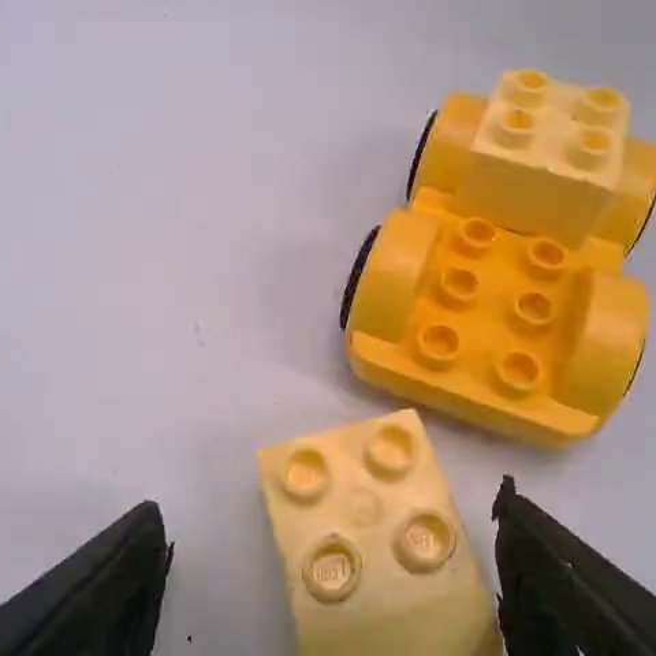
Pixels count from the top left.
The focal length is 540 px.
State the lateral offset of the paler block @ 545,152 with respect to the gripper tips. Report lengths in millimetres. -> 47 mm right
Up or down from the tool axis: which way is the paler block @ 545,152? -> up
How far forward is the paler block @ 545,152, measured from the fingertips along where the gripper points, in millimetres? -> approximately 51 mm
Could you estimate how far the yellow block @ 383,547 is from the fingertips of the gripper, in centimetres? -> approximately 1.1 cm
